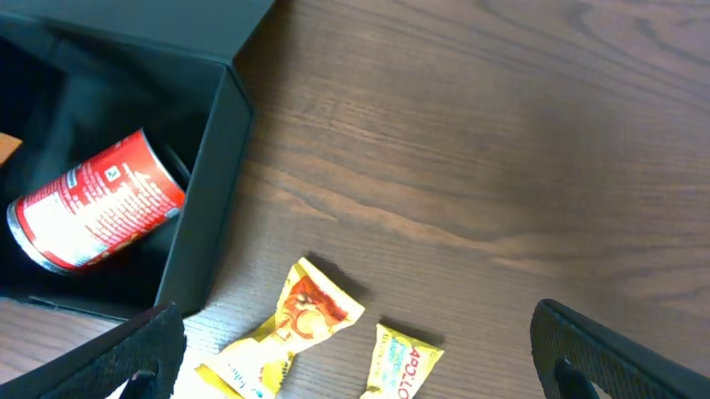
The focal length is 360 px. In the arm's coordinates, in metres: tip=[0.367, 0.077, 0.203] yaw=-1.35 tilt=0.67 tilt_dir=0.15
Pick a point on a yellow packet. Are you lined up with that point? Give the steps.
Yellow packet: at (405, 358)
Where the gripper would land, going straight down: (338, 299)
Gap right in the picture ≈ 0.052 m
Gap up in the picture ≈ -0.043 m
Picture right, in the arm's axes = (cos(yaw), sin(yaw)) = (cos(-1.35), sin(-1.35)) = (0.219, -0.976)
Picture up, in the arm's axes = (-sin(yaw), cos(yaw)) = (0.976, 0.219)
Move = gap right × picture right + gap up × picture up = 0.052 × (0.219, -0.976) + (-0.043) × (0.976, 0.219) = (-0.031, -0.060) m
New position = tip + move = (0.367, 0.077) + (-0.031, -0.060) = (0.336, 0.017) m
Distance to move = √((-0.031)² + (-0.060)²) = 0.068 m
Lined up (within 0.02 m)? 0.068 ≥ 0.02, so no
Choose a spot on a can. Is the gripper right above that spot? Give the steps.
Can: at (117, 195)
Where the gripper would land, going straight down: (338, 299)
Gap right in the picture ≈ -0.151 m
Gap up in the picture ≈ 0.068 m
Picture right, in the arm's axes = (cos(yaw), sin(yaw)) = (cos(-1.35), sin(-1.35)) = (0.219, -0.976)
Picture up, in the arm's axes = (-sin(yaw), cos(yaw)) = (0.976, 0.219)
Move = gap right × picture right + gap up × picture up = -0.151 × (0.219, -0.976) + 0.068 × (0.976, 0.219) = (0.033, 0.162) m
New position = tip + move = (0.367, 0.077) + (0.033, 0.162) = (0.400, 0.239) m
Distance to move = √(0.033² + 0.162²) = 0.165 m
Lined up (within 0.02 m)? 0.165 ≥ 0.02, so no
